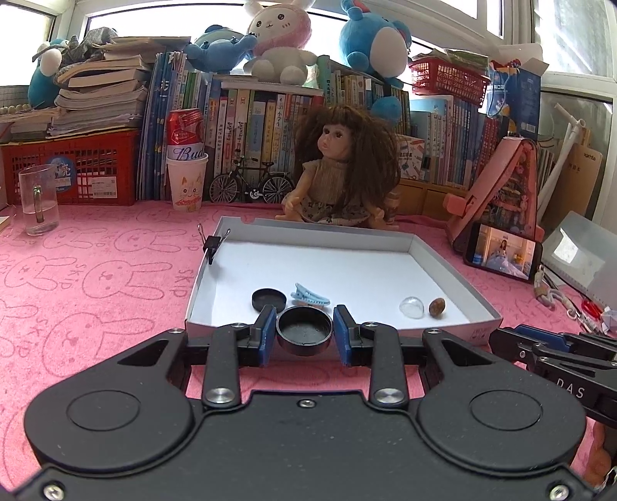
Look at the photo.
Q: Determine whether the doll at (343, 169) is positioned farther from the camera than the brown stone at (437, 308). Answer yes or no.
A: Yes.
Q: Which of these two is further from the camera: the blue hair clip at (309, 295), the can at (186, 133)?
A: The can.
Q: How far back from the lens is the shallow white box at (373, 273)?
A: About 37.5 cm.
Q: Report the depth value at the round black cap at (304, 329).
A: About 16.2 cm.
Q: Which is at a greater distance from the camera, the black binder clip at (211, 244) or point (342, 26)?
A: Point (342, 26).
